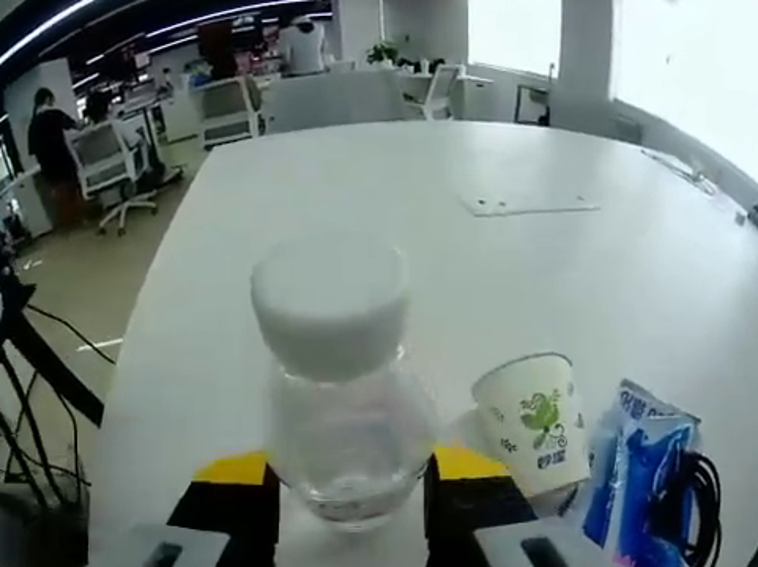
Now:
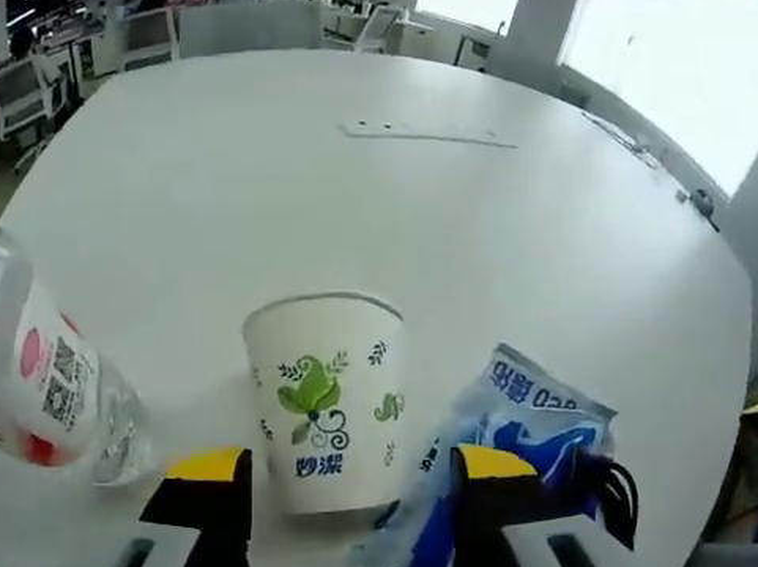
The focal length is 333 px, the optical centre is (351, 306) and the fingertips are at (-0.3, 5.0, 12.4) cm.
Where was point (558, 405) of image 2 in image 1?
[663, 417]
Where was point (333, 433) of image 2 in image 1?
[558, 438]
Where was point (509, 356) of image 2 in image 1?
[629, 387]
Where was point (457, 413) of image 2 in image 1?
[604, 428]
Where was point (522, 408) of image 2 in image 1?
[641, 420]
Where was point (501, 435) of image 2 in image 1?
[632, 440]
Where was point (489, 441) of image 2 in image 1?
[624, 446]
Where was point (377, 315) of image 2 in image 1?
[562, 364]
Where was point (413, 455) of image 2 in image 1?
[587, 454]
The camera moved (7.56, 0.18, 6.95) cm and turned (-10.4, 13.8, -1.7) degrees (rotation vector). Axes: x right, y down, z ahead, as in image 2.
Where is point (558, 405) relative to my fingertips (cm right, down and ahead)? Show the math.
Match in image 1: (663, 417)
Lens distortion: too large to triangulate
Estimated depth ≈ 16.1 cm
Right of the camera ≈ 12.1 cm
Down from the camera ≈ 5.8 cm
Offset = (right, down, depth) - fingertips = (12.1, 5.8, 16.1) - (-0.3, 5.0, 12.4) = (12.4, 0.8, 3.7) cm
Between the fingers? no
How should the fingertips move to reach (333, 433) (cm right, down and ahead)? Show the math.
Match in image 1: (558, 438)
Lens distortion: too large to triangulate
Estimated depth ≈ 10.5 cm
Right of the camera ≈ -0.6 cm
Down from the camera ≈ 4.2 cm
Offset = (right, down, depth) - fingertips = (-0.6, 4.2, 10.5) - (-0.3, 5.0, 12.4) = (-0.3, -0.8, -1.9) cm
Between the fingers? yes
